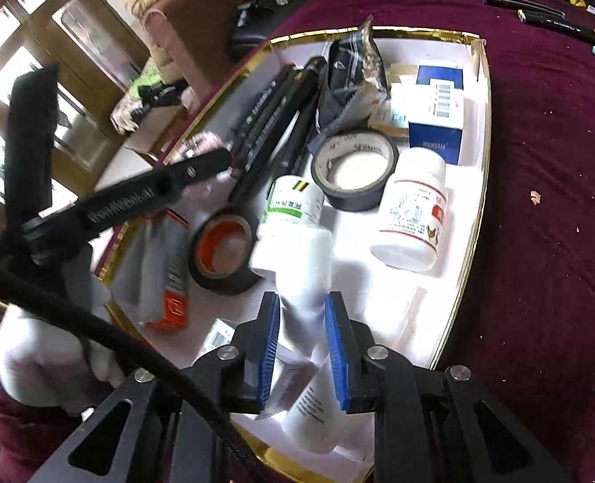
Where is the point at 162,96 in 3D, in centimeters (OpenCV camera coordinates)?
(-78.3, -82.7, 128.3)

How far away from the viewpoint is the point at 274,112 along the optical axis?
202 mm

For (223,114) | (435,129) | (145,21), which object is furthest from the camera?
(145,21)

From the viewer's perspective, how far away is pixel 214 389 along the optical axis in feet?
0.210

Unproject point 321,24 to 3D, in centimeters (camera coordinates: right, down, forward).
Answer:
(3.3, -30.6, 29.8)

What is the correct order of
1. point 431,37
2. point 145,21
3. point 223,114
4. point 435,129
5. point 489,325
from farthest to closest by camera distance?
point 145,21, point 223,114, point 431,37, point 435,129, point 489,325

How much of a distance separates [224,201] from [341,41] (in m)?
0.164

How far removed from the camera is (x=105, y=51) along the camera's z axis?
68.05 inches

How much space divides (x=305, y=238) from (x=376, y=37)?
8.13 inches

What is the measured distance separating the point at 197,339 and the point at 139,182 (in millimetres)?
113

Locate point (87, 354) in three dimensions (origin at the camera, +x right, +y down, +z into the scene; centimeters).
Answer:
(-13.0, 7.2, 12.3)

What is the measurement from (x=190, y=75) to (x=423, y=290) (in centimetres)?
134.6

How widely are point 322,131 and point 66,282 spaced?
0.575 feet

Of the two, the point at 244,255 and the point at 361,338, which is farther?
the point at 244,255

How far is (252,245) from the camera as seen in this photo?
0.533ft

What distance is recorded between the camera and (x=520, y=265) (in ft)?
0.370

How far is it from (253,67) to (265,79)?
0.020m

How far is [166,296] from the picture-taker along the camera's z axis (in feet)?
0.568

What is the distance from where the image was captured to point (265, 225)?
5.79 inches

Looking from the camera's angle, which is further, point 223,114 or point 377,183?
point 223,114

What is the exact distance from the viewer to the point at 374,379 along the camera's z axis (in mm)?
72

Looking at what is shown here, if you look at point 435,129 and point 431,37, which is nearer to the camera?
point 435,129

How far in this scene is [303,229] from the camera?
124 mm
